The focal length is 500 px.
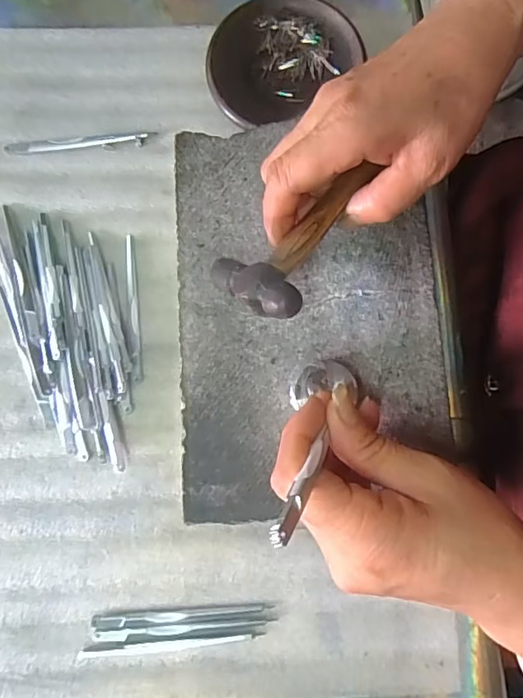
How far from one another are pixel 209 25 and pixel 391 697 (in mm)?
478

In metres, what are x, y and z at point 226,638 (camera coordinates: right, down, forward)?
(-0.020, 0.175, 0.318)

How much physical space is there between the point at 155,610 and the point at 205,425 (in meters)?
0.13

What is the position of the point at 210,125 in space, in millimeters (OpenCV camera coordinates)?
(-36, -166, 358)

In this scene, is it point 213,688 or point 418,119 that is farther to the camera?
point 213,688

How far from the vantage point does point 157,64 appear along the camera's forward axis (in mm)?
367

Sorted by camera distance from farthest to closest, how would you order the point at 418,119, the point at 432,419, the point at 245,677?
the point at 245,677
the point at 432,419
the point at 418,119

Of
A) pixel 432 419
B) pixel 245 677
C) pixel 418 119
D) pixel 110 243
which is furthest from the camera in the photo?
pixel 110 243

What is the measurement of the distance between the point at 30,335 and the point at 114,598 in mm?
174

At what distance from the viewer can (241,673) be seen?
316mm

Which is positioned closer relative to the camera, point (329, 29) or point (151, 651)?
point (151, 651)

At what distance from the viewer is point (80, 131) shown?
0.37 m

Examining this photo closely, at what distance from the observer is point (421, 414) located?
0.28m

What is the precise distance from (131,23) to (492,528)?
41.5cm

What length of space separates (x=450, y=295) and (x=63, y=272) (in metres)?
0.27

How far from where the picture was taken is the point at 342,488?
0.650ft

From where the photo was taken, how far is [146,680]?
12.45 inches

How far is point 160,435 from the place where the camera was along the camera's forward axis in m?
0.34

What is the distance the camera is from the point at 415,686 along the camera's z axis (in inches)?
12.36

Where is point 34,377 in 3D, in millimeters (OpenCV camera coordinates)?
(-148, 16, 339)

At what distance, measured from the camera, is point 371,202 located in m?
0.24

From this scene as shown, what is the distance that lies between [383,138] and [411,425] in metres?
0.15

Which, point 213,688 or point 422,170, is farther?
point 213,688
